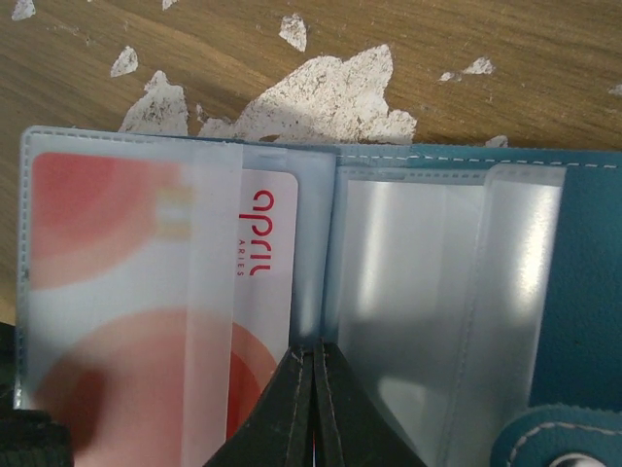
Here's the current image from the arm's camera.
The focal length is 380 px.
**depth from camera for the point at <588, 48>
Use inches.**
around 3.1 inches

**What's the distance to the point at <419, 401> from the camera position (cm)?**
around 8.2 centimeters

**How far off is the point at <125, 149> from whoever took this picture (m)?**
around 0.080 meters

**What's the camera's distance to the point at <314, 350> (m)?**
around 0.087 meters

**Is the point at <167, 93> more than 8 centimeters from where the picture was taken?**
yep

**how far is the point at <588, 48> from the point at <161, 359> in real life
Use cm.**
around 11.2 centimeters

